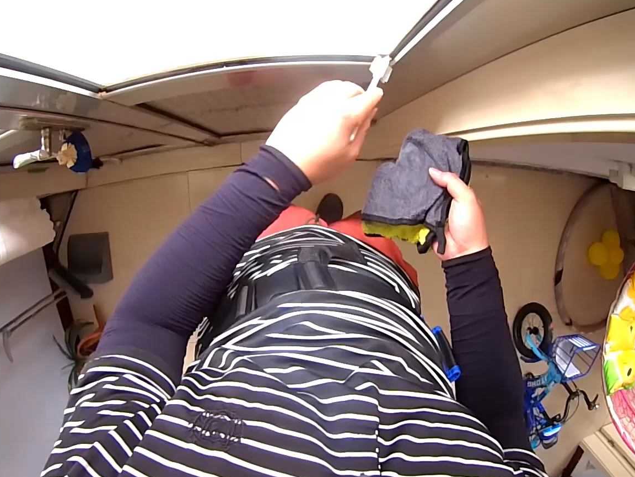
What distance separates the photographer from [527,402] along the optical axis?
140.8 cm

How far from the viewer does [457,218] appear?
1.253 ft

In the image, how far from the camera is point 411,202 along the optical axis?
0.414 m

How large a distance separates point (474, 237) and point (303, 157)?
21.9cm

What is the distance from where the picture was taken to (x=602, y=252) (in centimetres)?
141.5

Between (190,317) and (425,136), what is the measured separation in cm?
37.3

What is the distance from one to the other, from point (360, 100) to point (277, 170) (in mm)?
112

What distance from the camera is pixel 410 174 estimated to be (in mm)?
414

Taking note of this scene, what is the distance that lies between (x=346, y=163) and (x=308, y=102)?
75 mm

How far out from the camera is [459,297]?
0.391 metres

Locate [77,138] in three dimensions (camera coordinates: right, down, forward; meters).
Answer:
(-0.477, -0.217, 0.534)

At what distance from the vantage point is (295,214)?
24.43 inches

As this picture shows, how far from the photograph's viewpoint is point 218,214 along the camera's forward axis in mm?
330

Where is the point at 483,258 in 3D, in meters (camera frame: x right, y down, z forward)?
(0.201, 0.020, 0.374)

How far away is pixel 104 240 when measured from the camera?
130.1 centimetres

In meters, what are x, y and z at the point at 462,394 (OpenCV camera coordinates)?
(0.195, 0.202, 0.387)

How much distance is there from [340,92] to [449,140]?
0.188 meters
